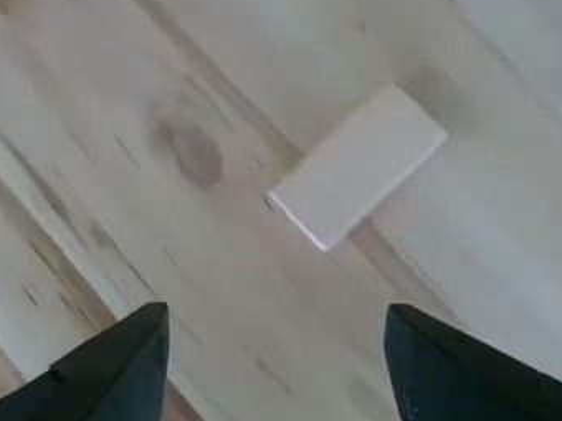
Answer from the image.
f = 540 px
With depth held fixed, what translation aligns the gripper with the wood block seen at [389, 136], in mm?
right 44 millimeters, then up 24 millimeters
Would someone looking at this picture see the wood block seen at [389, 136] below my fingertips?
no
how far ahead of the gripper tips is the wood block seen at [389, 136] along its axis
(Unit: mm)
approximately 97 millimeters
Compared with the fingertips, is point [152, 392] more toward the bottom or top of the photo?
bottom
